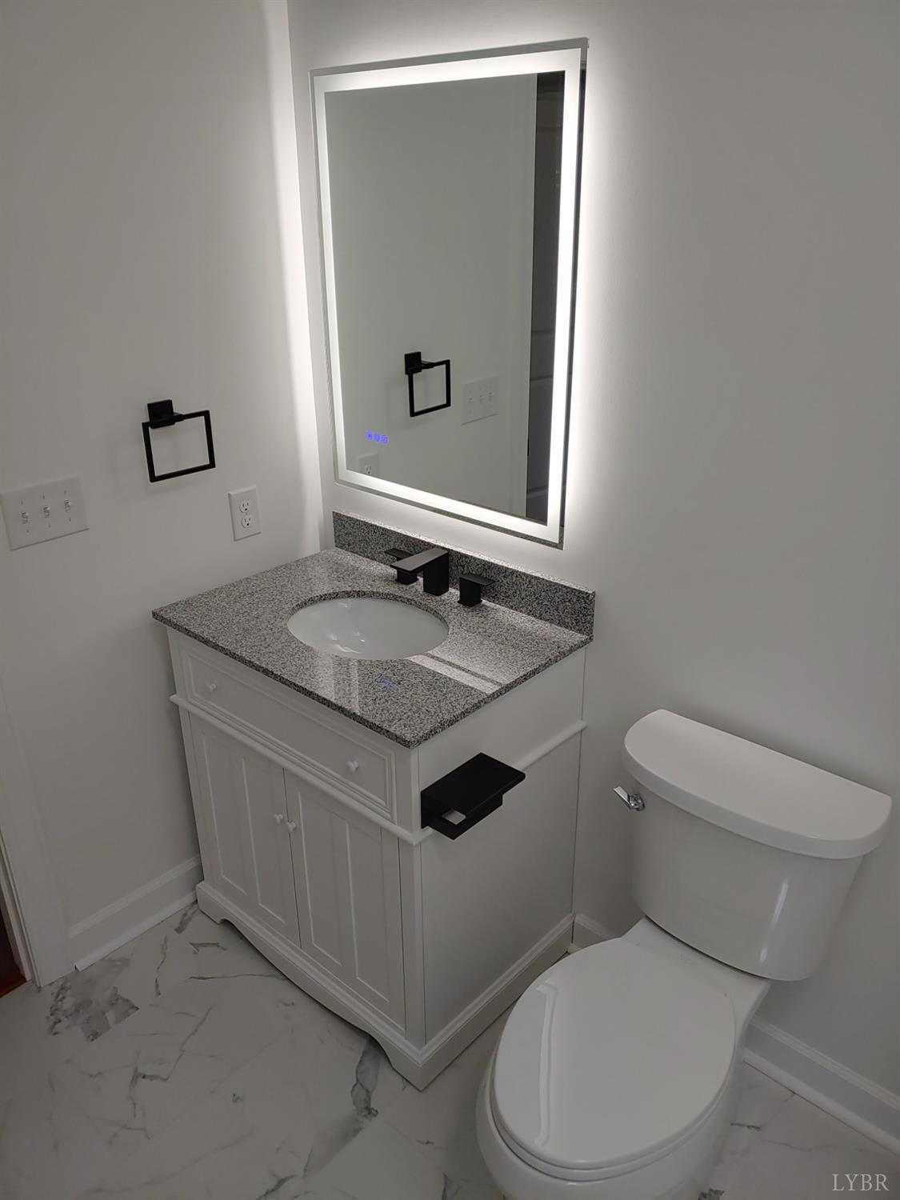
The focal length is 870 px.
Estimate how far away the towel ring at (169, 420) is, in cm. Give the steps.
Endpoints: (169, 399), (169, 480)
Physical size ≈ 17.8 cm
Size in pixels = 480 - 399 = 81 px
Depth = focal length · physical size / size in pixels = 870 · 17.8 / 81 = 191.2 cm
